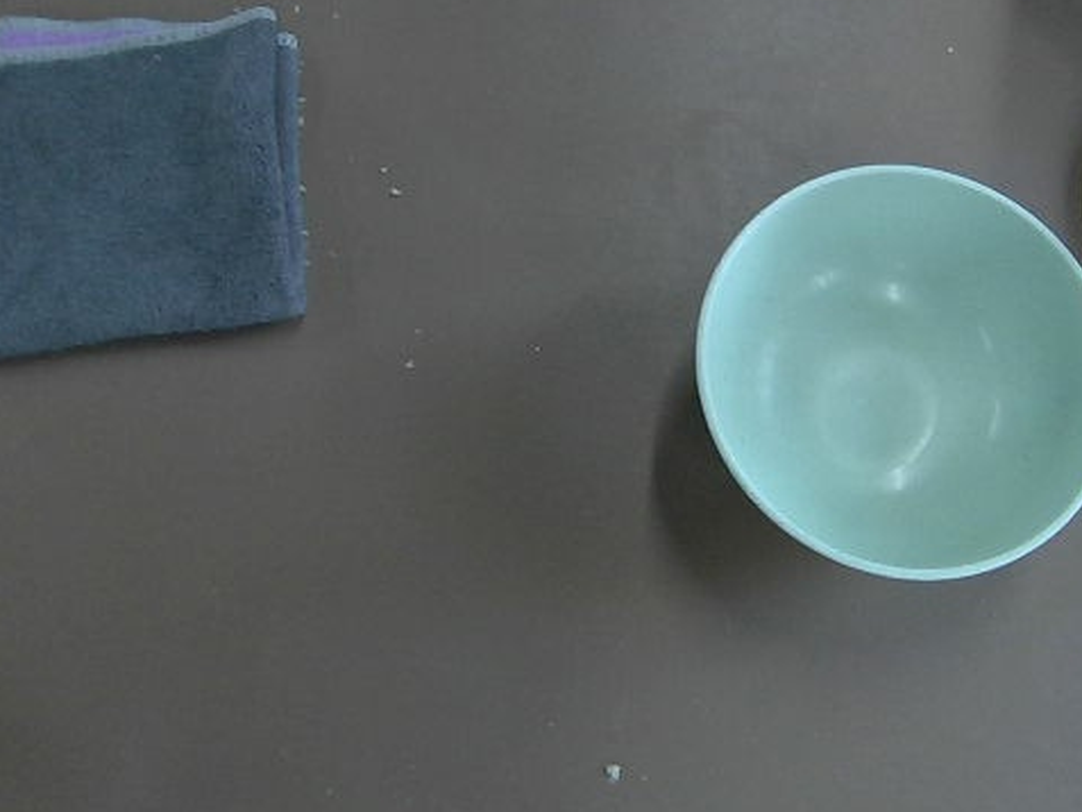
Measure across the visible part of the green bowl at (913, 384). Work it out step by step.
Physical size ≈ 13.3 cm
Opposite edges: (754, 218), (1061, 524)
Size in pixels = √((1061 - 754)² + (524 - 218)²) = 433 px
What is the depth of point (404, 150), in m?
0.40
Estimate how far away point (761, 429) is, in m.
0.35
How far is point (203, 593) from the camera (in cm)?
35.5
